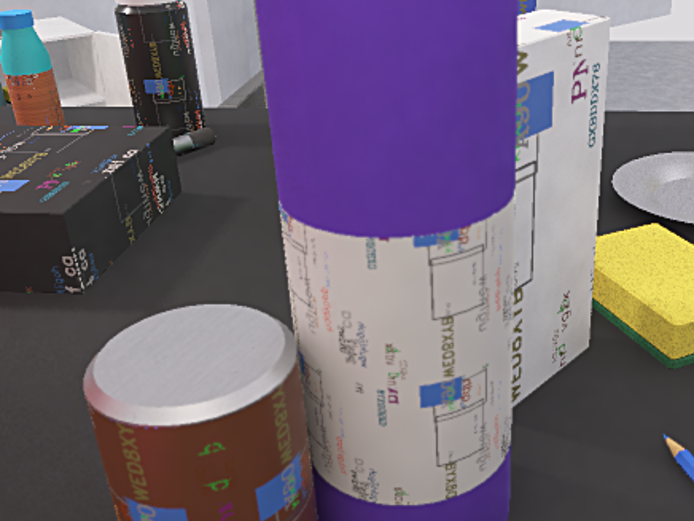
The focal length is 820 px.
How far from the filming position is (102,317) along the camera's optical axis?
555 mm

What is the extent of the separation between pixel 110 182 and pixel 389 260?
39.5 cm

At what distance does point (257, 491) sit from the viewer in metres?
0.29

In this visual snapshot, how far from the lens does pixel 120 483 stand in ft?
0.97

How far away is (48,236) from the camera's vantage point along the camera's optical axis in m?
0.57

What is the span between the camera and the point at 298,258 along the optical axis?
0.30 meters

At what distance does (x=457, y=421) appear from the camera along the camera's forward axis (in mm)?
307

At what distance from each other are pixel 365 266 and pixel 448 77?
69 millimetres

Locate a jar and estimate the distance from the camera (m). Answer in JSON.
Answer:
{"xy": [159, 56], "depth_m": 0.824}

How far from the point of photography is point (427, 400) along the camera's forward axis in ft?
0.98

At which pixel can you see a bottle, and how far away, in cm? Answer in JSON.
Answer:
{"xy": [27, 72], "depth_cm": 82.1}

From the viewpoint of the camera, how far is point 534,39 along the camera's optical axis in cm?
35.5

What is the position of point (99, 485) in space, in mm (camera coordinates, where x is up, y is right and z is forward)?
(-107, -116, 411)

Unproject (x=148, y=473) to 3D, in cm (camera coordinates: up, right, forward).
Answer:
(-7.0, -6.5, 28.4)
